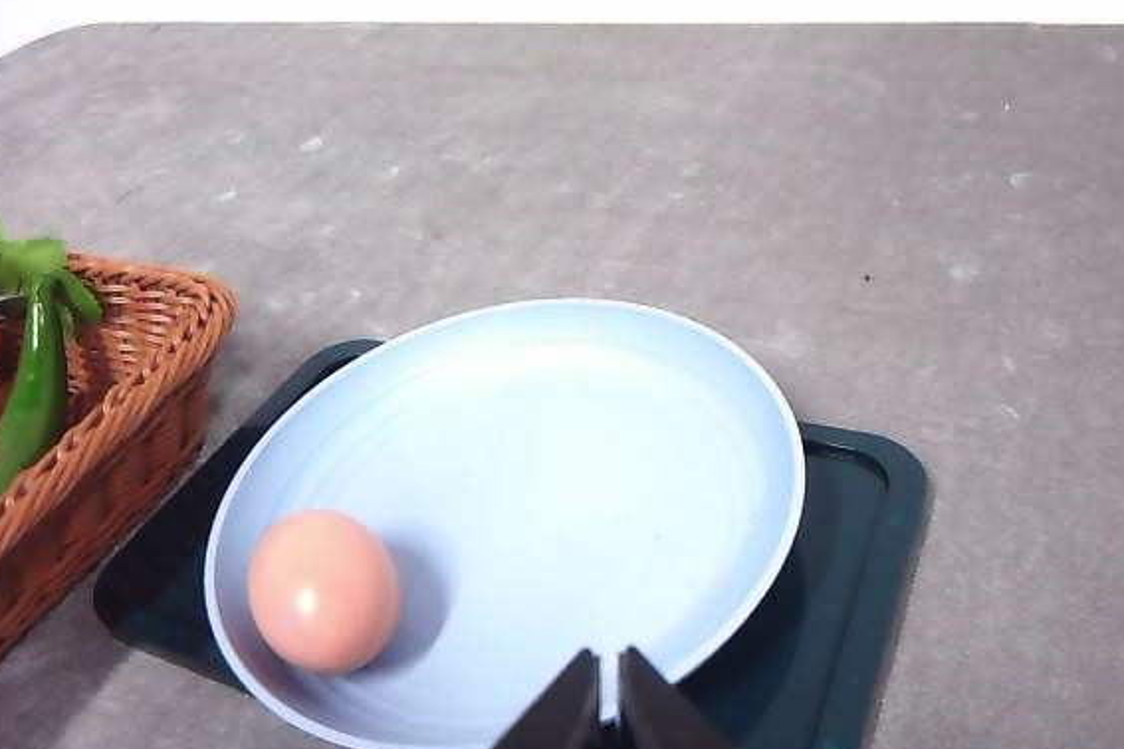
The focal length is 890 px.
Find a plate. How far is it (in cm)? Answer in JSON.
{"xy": [573, 470], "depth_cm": 32.8}
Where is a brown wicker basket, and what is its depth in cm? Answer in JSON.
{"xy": [70, 486], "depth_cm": 29.0}
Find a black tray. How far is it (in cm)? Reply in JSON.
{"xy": [789, 688], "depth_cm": 26.1}
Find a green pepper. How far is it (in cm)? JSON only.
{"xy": [30, 421], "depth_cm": 35.1}
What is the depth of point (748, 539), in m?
0.285
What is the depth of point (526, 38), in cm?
64.6
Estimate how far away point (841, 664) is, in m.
0.261
